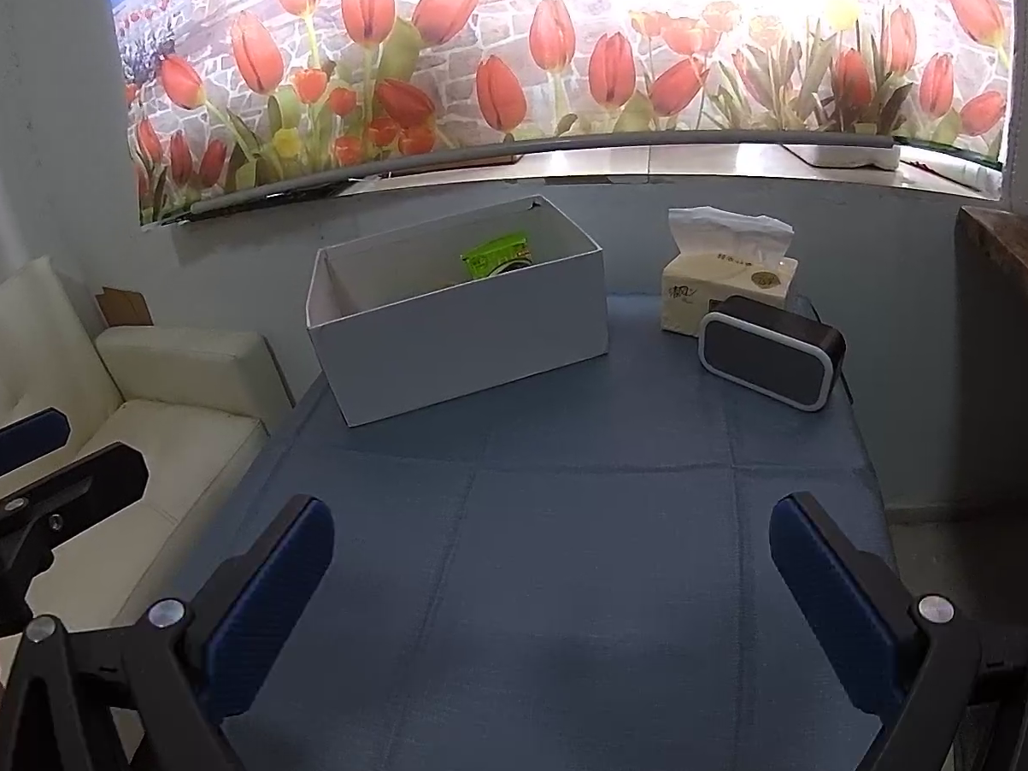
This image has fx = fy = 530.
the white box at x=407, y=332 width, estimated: 284 mm.
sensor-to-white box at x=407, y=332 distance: 472 mm.
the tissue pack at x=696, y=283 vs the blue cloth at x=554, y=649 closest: The blue cloth.
